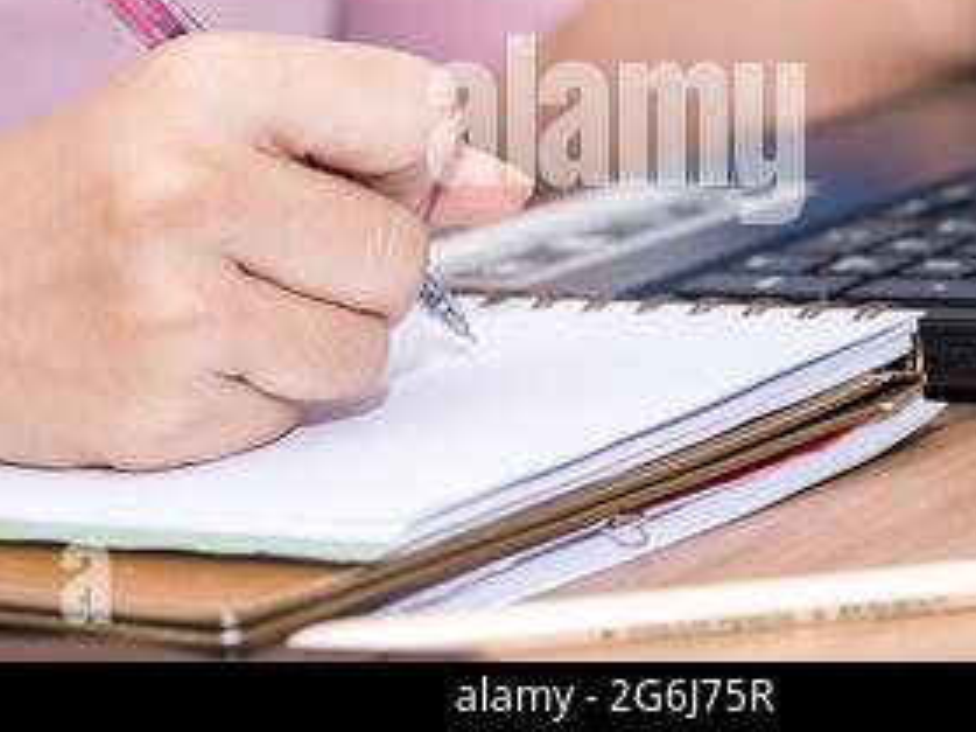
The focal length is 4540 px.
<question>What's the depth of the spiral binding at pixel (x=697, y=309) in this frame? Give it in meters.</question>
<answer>It's roughly 1.05 m from the lens.</answer>
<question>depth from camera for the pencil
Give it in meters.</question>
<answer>Around 0.88 m.</answer>
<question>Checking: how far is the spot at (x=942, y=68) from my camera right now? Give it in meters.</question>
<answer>Looks like 1.50 m.</answer>
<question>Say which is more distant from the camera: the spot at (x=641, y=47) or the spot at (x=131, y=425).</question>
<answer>My answer is the spot at (x=641, y=47).</answer>
